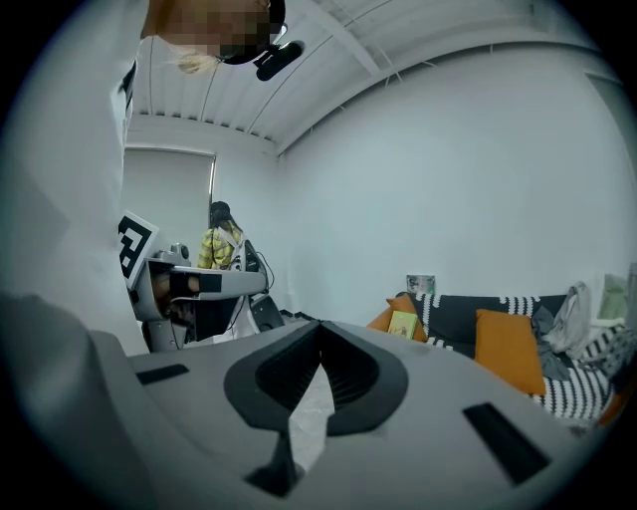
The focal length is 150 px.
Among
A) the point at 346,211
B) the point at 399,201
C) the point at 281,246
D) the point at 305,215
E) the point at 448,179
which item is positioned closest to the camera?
the point at 448,179

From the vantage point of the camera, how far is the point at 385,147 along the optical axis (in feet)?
3.795

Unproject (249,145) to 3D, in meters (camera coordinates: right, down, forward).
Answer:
(-1.158, -1.754, 2.102)

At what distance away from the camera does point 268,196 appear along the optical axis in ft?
7.679

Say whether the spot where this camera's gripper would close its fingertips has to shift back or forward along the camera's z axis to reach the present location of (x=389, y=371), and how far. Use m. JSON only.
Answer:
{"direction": "back", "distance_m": 0.054}

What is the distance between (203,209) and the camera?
1.810 meters

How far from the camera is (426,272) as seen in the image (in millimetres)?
987

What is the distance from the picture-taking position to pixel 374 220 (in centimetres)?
130.2

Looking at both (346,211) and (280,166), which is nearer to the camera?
(346,211)

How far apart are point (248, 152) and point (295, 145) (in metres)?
0.786

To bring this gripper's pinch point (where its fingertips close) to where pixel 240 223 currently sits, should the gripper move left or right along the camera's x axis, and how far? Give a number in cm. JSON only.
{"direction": "left", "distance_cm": 112.3}

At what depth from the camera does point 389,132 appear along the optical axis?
1.107m

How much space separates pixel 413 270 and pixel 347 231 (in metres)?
0.734

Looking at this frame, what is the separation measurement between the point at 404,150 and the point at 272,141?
233.1cm

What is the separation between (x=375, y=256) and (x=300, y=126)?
2108 millimetres

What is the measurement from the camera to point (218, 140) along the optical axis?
176.9 centimetres

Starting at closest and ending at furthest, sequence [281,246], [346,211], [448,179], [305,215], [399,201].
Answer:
[448,179]
[399,201]
[346,211]
[305,215]
[281,246]

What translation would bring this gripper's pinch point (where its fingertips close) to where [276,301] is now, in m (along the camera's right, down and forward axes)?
(-0.668, 0.763, 2.191)

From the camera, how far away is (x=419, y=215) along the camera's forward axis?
101.2 cm

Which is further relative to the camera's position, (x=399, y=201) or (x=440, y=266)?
(x=399, y=201)

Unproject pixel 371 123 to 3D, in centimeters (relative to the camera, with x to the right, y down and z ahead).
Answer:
(54.6, -130.3, 122.0)

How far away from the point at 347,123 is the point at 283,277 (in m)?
2.352

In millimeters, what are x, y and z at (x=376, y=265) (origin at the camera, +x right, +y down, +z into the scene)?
(529, 136, 1308)

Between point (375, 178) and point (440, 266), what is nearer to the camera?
point (440, 266)

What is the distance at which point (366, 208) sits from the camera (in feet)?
4.446

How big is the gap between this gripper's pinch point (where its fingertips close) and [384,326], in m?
1.037

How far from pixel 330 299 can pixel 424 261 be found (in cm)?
110.2
